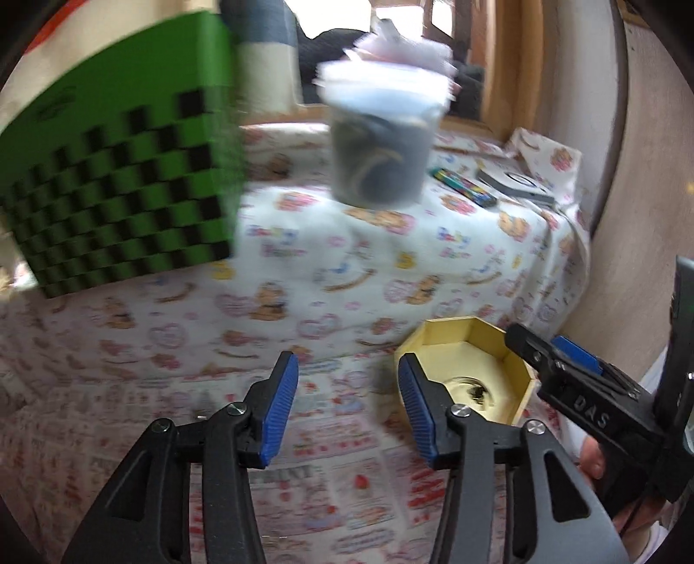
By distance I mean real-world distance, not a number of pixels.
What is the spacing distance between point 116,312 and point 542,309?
0.509 metres

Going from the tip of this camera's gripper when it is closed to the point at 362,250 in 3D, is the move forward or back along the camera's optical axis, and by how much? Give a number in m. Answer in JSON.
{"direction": "forward", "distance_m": 0.051}

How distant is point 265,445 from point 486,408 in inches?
8.30

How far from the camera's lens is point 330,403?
0.714 feet

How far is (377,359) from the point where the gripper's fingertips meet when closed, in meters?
0.132

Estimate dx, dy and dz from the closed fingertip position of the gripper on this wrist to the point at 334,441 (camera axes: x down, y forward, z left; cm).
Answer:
(8.7, 6.0, 0.9)

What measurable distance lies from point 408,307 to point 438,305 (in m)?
0.035

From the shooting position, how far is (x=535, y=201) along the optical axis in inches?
9.15

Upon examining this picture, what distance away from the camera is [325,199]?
186 mm

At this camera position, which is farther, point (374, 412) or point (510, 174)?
point (510, 174)

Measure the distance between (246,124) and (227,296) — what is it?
16.5 cm

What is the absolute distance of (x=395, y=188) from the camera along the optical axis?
0.175m

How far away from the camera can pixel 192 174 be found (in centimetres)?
9.8

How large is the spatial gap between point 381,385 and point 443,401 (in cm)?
16.2

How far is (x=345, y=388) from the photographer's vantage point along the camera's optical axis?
0.229 metres

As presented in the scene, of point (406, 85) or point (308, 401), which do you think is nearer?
point (406, 85)

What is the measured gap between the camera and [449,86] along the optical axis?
0.436ft

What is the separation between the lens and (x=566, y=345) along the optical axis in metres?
0.167

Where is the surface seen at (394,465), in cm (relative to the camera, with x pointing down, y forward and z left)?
(13.8, 17.4, -3.9)

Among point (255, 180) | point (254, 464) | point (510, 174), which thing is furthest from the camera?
point (510, 174)

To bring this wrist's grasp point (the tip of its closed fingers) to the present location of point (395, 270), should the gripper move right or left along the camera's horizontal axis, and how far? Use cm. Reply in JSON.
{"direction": "right", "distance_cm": 3.9}

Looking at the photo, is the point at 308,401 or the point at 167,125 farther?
the point at 308,401

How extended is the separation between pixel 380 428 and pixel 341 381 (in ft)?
0.188

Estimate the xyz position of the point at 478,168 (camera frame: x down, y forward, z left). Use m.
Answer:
(-0.144, 0.264, -0.158)

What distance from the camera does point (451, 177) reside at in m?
0.234

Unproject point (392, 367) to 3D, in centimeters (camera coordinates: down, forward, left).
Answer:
(7.6, 24.8, -4.6)

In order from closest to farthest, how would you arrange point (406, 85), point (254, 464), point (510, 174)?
point (254, 464), point (406, 85), point (510, 174)
